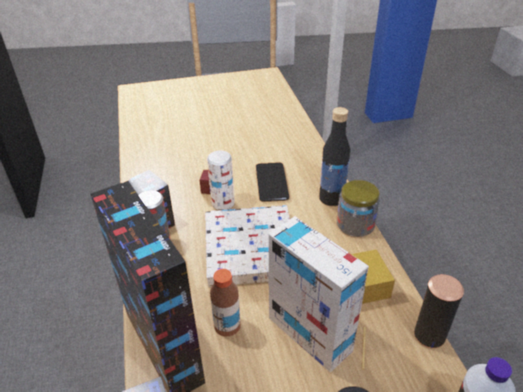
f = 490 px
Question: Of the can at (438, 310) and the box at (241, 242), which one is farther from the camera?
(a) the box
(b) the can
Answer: (a) the box

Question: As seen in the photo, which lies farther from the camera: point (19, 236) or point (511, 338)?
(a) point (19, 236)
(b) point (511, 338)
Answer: (a) point (19, 236)

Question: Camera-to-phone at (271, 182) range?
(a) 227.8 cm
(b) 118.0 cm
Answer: (b) 118.0 cm

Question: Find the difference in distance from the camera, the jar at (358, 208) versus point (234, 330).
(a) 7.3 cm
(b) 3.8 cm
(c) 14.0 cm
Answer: (c) 14.0 cm

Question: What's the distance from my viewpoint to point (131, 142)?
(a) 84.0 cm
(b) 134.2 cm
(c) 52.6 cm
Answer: (b) 134.2 cm

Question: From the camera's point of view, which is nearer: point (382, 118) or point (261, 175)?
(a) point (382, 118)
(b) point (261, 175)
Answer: (b) point (261, 175)

